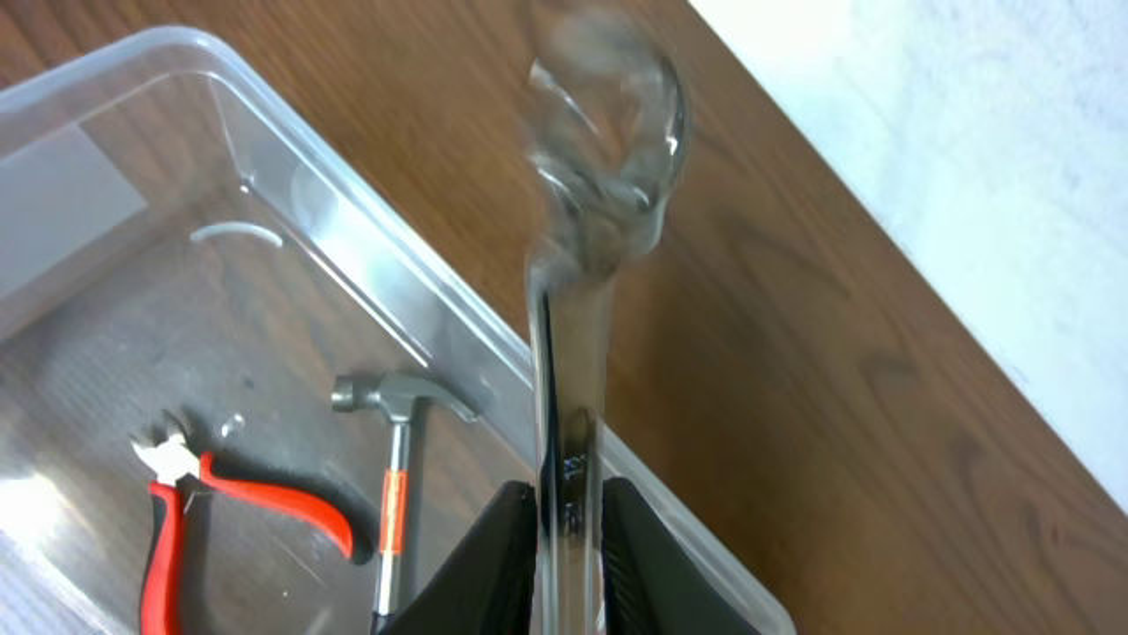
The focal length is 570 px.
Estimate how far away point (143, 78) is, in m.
0.184
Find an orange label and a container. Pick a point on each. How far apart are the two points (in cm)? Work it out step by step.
Orange label: at (393, 514), depth ≈ 26.2 cm
Container: at (217, 274), depth ≈ 26.5 cm
Offset across the image ≈ 13.8 cm
Depth offset = 26.5 - 26.2 = 0.3 cm
Straight-line distance = sqrt(offset across the image^2 + depth offset^2) = sqrt(13.8^2 + 0.3^2) = 13.8 cm
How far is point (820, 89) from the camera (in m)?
0.386
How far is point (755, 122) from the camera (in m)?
0.403
